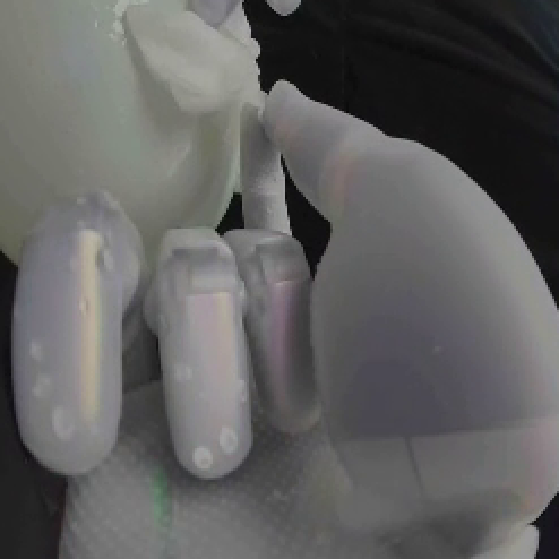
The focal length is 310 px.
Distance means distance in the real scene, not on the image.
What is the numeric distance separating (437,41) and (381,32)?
0.206m

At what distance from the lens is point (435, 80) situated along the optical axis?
2.422 feet

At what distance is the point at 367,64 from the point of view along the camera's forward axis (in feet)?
2.378

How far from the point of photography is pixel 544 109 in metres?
0.768

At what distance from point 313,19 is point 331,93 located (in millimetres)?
216

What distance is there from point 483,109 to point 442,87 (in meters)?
0.159

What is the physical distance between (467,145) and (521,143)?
0.254 m

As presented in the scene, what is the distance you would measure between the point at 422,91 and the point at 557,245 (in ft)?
2.057

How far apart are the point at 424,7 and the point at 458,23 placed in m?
0.139

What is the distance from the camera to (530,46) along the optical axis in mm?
791

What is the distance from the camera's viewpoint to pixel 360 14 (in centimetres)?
73.9

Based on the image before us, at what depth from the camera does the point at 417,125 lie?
2.366 ft

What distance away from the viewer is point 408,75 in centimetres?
73.1

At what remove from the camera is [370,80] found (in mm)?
721

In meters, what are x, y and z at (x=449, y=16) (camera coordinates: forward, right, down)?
(0.766, 0.578, -0.709)

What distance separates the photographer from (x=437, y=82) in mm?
738

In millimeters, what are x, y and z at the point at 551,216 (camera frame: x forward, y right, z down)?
(740, 890, -125)

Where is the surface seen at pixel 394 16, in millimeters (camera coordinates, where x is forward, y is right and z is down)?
(747, 352, -649)
